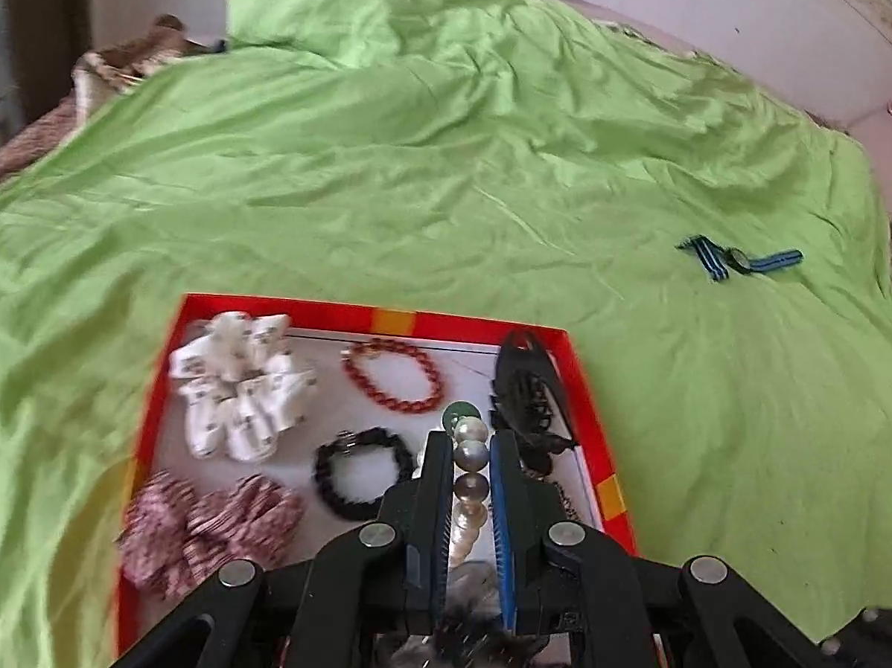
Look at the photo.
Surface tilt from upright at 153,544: 80 degrees
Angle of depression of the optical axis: 50 degrees
